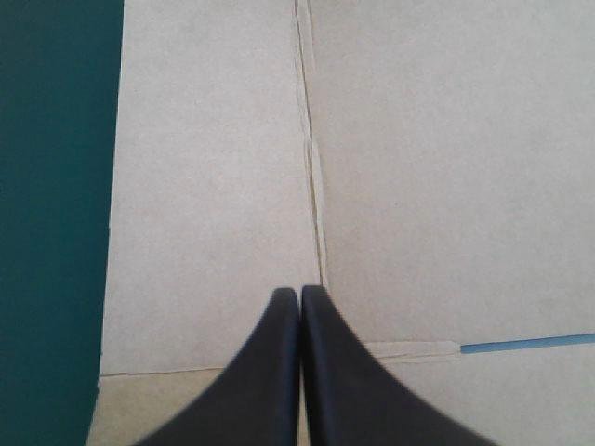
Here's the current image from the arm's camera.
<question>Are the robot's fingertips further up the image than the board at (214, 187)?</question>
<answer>No.</answer>
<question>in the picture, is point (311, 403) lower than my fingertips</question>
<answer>Yes.</answer>
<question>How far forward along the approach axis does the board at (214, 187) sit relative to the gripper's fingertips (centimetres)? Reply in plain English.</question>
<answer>The board at (214, 187) is 15.1 cm ahead.</answer>
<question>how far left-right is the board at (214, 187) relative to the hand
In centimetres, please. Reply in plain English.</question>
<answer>From here, 4.6 cm to the left.</answer>
